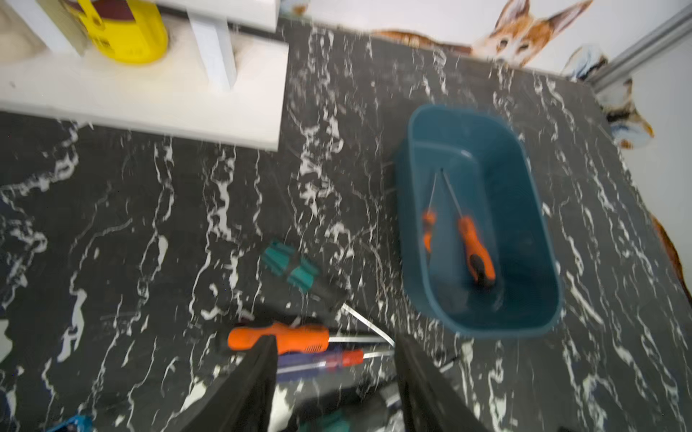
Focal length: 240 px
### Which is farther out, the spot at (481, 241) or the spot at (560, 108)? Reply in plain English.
The spot at (560, 108), it's more distant.

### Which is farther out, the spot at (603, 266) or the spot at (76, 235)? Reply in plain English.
The spot at (603, 266), it's more distant.

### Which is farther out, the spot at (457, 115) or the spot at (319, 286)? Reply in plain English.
The spot at (457, 115), it's more distant.

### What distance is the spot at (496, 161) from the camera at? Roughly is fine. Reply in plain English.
That's 339 mm.

